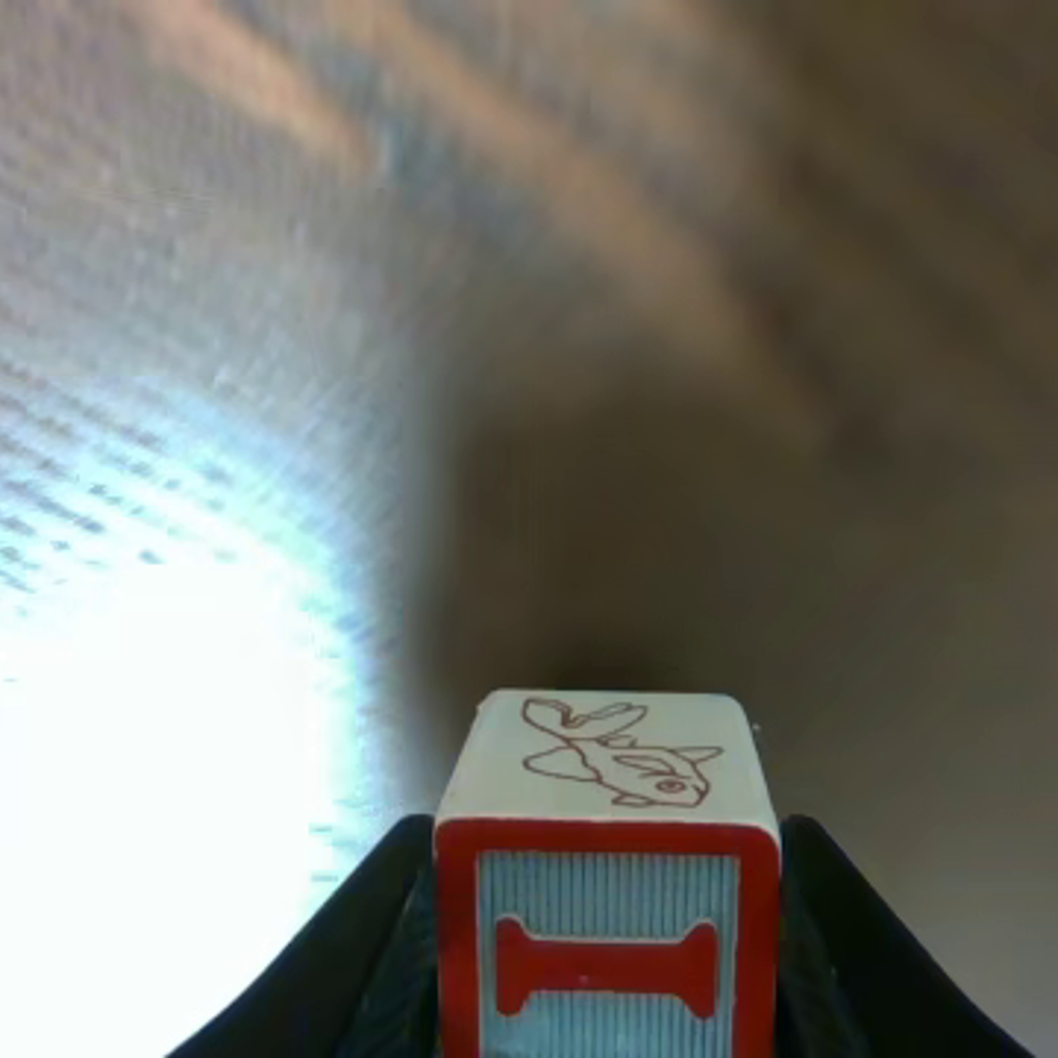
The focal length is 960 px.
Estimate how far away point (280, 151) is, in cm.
10.3
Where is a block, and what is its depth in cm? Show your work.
Position in the image: (606, 827)
Edge pixels: (436, 874), (777, 874)
Span in the image = 777 - 436 = 341 px
Real span ≈ 2.9 cm
Depth = focal length * real span / span in the image = 960 * 2.9 / 341 = 8.2 cm
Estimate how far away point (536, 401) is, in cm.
11.2
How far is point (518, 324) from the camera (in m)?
0.11
